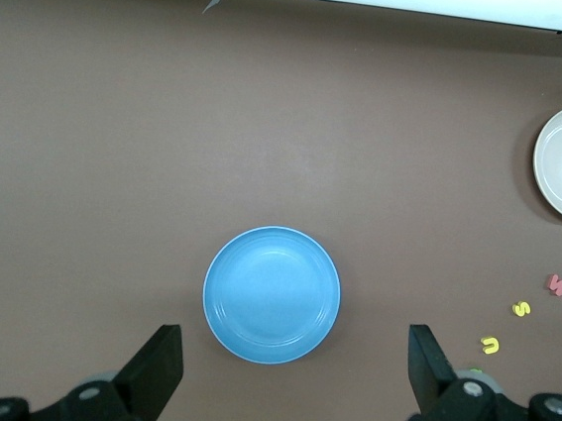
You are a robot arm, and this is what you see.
For the blue plate, the width is 0.197 m.
Looking through the camera, the blue plate is about 0.574 m away.
